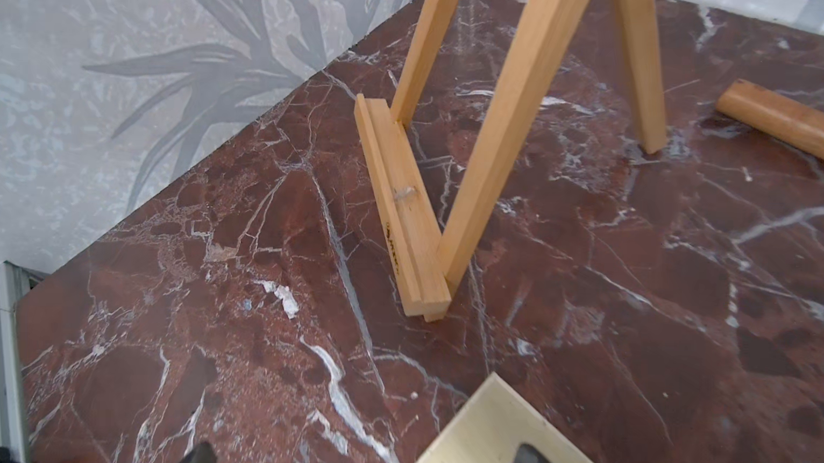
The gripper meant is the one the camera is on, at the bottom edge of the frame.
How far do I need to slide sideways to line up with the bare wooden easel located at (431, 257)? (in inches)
right by 1.7

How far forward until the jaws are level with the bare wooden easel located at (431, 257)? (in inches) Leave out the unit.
5.8

